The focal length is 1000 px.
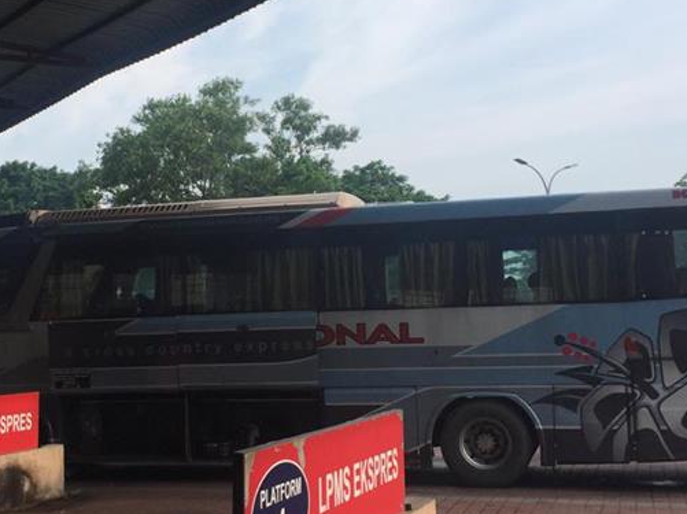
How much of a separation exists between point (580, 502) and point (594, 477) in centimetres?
198

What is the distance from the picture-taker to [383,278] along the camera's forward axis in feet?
39.7

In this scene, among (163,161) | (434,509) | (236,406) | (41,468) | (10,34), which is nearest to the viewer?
(434,509)

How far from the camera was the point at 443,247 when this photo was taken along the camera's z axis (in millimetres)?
12001

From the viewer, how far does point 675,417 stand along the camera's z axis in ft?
37.0

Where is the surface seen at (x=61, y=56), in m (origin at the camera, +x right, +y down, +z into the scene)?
(-4.78, -3.40, 16.47)

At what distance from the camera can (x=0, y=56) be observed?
633 inches

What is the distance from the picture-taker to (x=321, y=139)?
47451 millimetres

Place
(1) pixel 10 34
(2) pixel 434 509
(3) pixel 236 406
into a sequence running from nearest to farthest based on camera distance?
1. (2) pixel 434 509
2. (3) pixel 236 406
3. (1) pixel 10 34

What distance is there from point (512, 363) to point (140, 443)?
477 centimetres

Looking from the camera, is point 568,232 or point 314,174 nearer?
point 568,232

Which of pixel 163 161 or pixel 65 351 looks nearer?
pixel 65 351

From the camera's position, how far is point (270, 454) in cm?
441

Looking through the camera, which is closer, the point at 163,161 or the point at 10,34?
the point at 10,34

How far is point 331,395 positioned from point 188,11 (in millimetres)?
6349

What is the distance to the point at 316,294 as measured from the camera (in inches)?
482

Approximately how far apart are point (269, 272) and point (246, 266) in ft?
1.04

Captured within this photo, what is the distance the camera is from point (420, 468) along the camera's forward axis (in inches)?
508

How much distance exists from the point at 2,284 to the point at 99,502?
12.0 feet

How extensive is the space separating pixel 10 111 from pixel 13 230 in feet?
23.8

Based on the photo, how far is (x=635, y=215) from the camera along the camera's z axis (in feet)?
37.9

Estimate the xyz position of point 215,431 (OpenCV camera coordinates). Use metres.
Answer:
(-1.60, 2.19, 12.49)

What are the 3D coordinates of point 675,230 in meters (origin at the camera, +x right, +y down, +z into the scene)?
(3.62, -0.29, 11.42)
